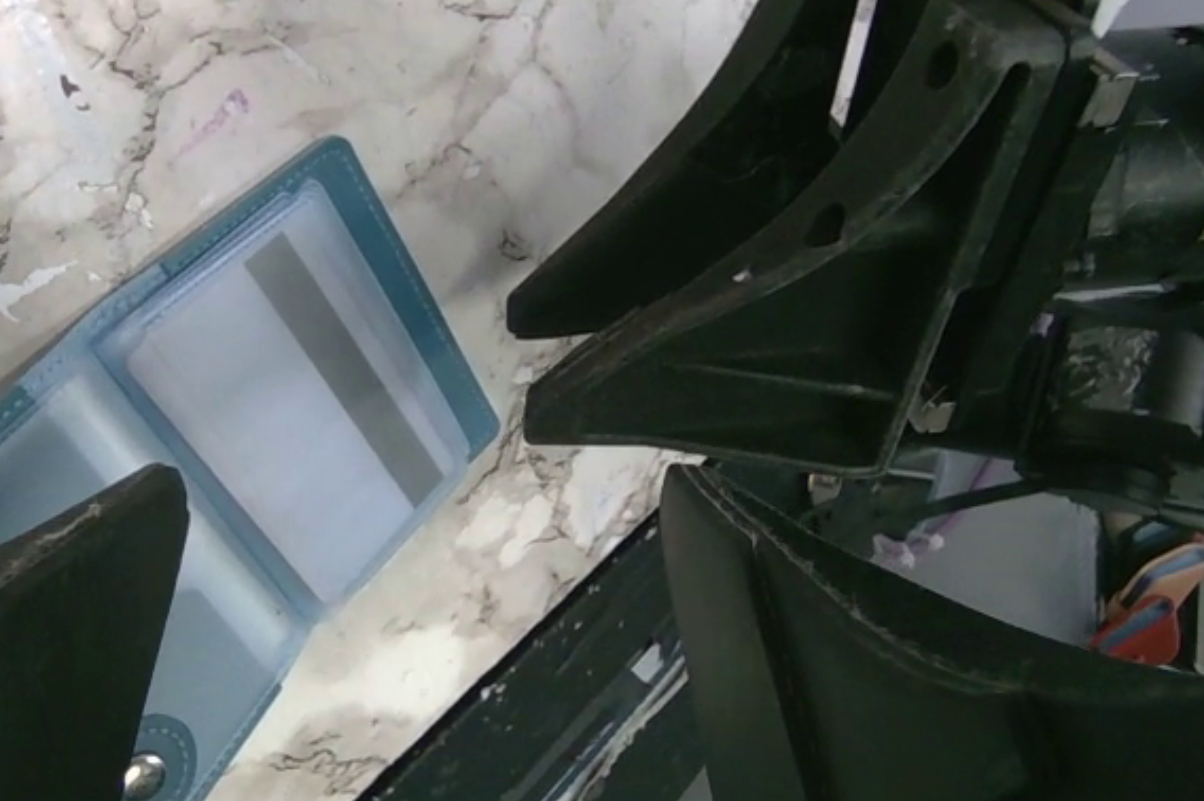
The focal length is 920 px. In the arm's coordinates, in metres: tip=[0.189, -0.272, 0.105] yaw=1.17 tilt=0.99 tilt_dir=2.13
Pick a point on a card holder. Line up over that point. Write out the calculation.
Card holder: at (266, 369)
Going straight down, the gripper lands at: (200, 420)
Offset right in the image ≈ 0.017 m
Offset up in the image ≈ 0.011 m
Image right, in the arm's axes = (cos(yaw), sin(yaw)) = (cos(1.17), sin(1.17)) = (0.390, 0.921)
Image up, in the arm's axes = (-sin(yaw), cos(yaw)) = (-0.921, 0.390)
Move = offset right · image right + offset up · image up = 0.017 · (0.390, 0.921) + 0.011 · (-0.921, 0.390) = (-0.004, 0.020) m
Goal = tip + move = (0.189, -0.272) + (-0.004, 0.020) = (0.185, -0.252) m
Length of the move = √((-0.004)² + 0.020²) = 0.02040 m
Lined up before moving (within 0.02 m)? 0.02040 ≥ 0.02, so no
